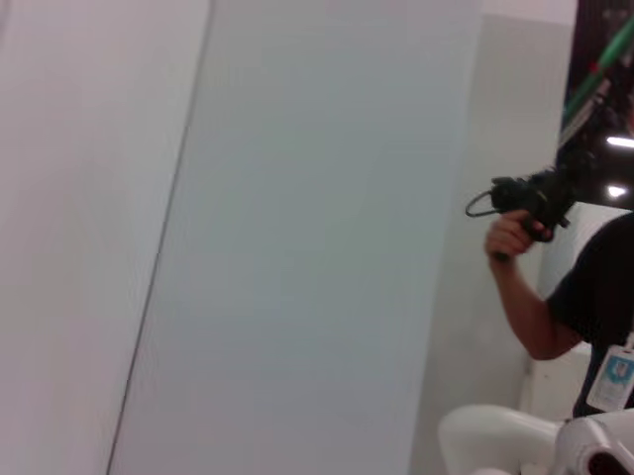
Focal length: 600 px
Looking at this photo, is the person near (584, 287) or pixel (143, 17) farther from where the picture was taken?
the person near (584, 287)
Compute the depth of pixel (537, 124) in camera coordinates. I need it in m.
1.635 metres
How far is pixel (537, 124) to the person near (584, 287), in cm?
70.0 centimetres
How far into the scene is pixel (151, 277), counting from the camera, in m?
0.827 metres
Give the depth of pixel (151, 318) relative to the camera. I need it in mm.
822 millimetres
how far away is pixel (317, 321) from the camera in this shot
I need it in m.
0.800 metres
